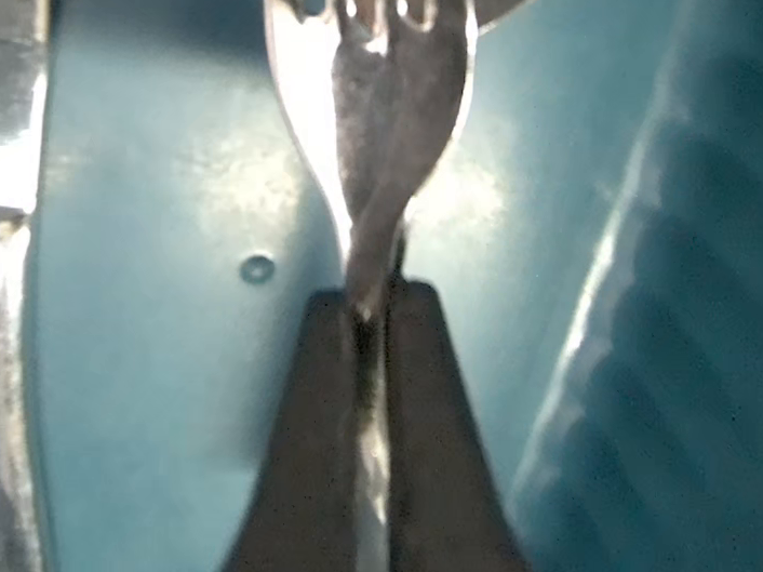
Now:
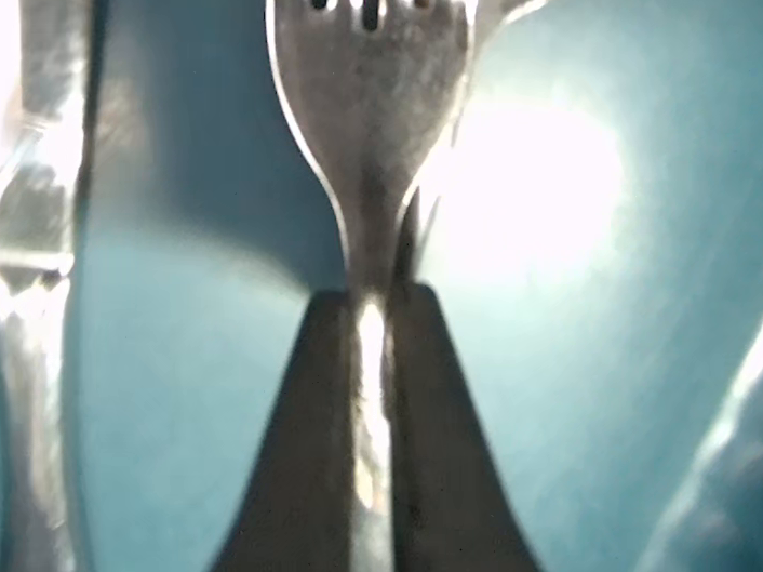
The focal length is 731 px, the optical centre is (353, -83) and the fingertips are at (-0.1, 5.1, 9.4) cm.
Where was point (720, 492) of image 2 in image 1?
[578, 393]
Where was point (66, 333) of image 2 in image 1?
[26, 279]
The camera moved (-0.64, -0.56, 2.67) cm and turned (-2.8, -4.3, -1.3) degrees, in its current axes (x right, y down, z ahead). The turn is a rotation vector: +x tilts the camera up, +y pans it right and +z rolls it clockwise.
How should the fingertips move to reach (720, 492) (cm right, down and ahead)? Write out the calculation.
Same point in image 1: (578, 393)
Lens distortion: small
Corrected for the turn = (578, 393) rotated by (2.8, 4.3, 1.3) degrees = (621, 360)
Disparity in y = 360 - 492 = -132 px
Pixels from centre = 360 - (-83) = 443 px
Depth = (focal length * move down - pixels from centre * move ahead) / disparity = (731 * (-0.56) - 443 * 2.67) / (-132) = (-409.36 - 1182.81) / (-132) = -1592.17 / (-132) = 12.1 cm
Right of the camera: about 6.0 cm
Down from the camera: about 9.0 cm
From the fingertips = (right, down, depth) - fingertips = (6.0, 9.0, 12.1) - (-0.1, 5.1, 9.4) = (6.1, 3.9, 2.7) cm
Between the fingers? no
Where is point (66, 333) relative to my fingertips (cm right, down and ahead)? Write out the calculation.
Same point in image 1: (26, 279)
Lens distortion: small
Corrected for the turn = (26, 279) rotated by (2.8, 4.3, 1.3) degrees = (89, 219)
Disparity in y = 219 - 333 = -114 px
Pixels from centre = 219 - (-83) = 302 px
Depth = (focal length * move down - pixels from centre * move ahead) / disparity = (731 * (-0.56) - 302 * 2.67) / (-114) = (-409.36 - 806.34) / (-114) = -1215.7 / (-114) = 10.7 cm
Right of the camera: about -4.2 cm
Down from the camera: about 5.7 cm
From the fingertips = (right, down, depth) - fingertips = (-4.2, 5.7, 10.7) - (-0.1, 5.1, 9.4) = (-4.1, 0.6, 1.3) cm
Between the fingers? maybe
